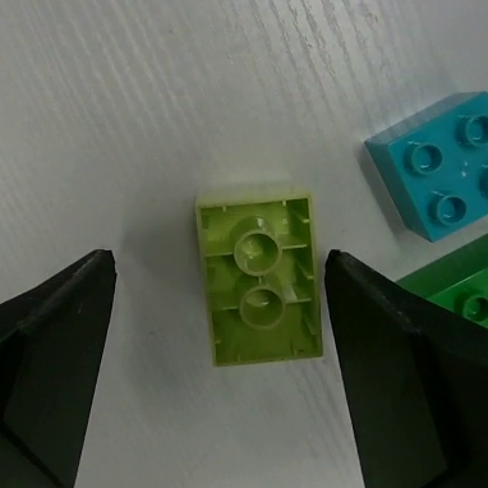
Prompt: Which way should the wrist shift in the image, right or left, to go from hovering above the cyan lego near (447, 164) to hovering above the green lego near (257, 247)?
A. right
B. left
Response: B

Prompt: Which way, right or left, should the robot turn its wrist to bring the green brick near (482, 282) to the middle of the picture?
A. left
B. right
Response: B

Prompt: With x increasing toward the image's left edge, which of the green lego near (257, 247) or the cyan lego near (447, 164) has the larger x?
A. the cyan lego
B. the green lego
Response: B

